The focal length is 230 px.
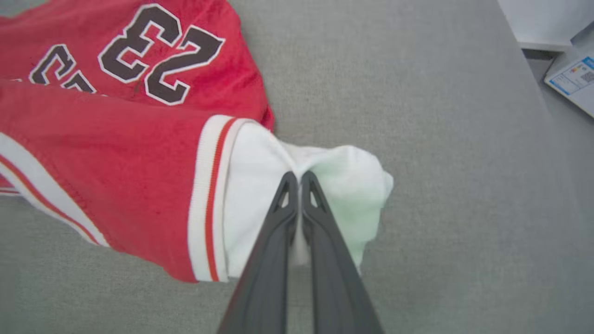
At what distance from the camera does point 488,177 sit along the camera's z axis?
20.6 cm

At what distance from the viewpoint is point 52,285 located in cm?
17.6

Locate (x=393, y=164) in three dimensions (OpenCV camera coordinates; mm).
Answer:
(89, 0, 205)

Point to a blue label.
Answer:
[573, 79]

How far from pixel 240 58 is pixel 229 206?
15.5 centimetres

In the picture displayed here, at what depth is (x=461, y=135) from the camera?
21.6cm

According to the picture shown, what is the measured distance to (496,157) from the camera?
212 millimetres

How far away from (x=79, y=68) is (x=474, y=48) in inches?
16.08

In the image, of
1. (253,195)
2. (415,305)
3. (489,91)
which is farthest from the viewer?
(489,91)

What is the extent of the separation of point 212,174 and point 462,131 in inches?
9.15

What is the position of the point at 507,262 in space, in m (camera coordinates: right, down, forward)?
(0.184, 0.085, 0.187)

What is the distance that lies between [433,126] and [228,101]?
0.195 meters

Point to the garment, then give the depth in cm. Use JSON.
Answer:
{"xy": [116, 153], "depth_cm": 12.7}

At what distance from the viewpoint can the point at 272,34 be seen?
246 millimetres

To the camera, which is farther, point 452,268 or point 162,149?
point 452,268

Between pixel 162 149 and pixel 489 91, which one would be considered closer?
pixel 162 149

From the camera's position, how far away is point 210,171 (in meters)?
0.115

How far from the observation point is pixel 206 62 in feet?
0.672

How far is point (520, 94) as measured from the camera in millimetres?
235
